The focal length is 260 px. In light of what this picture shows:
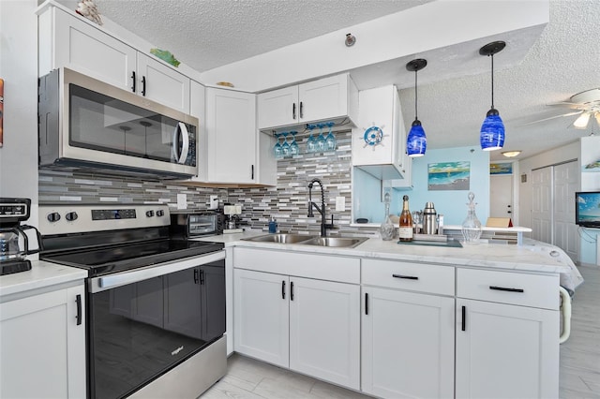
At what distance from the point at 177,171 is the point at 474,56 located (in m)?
2.16

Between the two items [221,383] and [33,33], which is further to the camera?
[221,383]

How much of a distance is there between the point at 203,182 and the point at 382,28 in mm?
1760

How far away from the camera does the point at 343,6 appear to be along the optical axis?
1748 millimetres

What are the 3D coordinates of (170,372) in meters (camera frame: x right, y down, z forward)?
(-0.69, 0.92, 1.39)

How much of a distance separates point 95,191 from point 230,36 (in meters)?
1.53

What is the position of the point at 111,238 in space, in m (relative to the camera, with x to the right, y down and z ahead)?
(-1.21, 0.25, 1.67)

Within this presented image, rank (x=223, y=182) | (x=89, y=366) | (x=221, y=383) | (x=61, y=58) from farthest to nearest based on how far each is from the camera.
(x=223, y=182)
(x=221, y=383)
(x=61, y=58)
(x=89, y=366)

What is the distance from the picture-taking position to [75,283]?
1.06 metres

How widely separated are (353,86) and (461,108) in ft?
6.97

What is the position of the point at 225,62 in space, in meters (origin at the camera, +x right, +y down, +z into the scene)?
(-0.71, -1.31, 2.49)

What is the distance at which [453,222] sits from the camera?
586 centimetres

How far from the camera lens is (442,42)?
164 cm

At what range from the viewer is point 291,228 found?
245 centimetres

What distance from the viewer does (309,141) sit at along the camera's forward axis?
2230 millimetres

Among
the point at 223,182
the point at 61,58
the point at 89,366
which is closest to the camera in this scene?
the point at 89,366

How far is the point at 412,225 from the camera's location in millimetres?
1902

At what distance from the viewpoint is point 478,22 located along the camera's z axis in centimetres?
155

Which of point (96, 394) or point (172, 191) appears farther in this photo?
point (172, 191)

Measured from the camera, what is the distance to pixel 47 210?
54.8 inches

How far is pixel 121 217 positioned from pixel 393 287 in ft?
5.81

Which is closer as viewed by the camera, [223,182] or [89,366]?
[89,366]

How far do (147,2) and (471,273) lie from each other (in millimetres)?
2542
